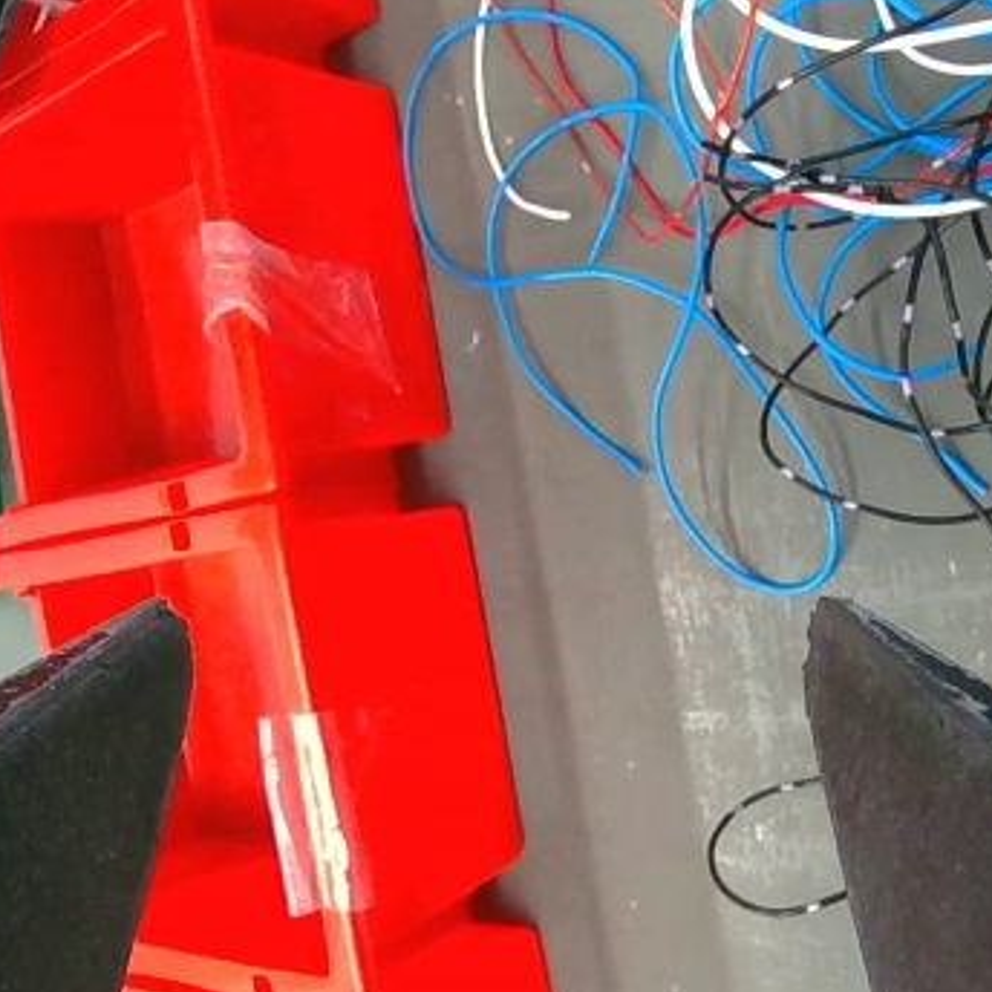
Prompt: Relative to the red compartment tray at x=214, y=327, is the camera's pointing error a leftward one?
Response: no

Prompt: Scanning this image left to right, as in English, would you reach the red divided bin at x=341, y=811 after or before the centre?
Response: before

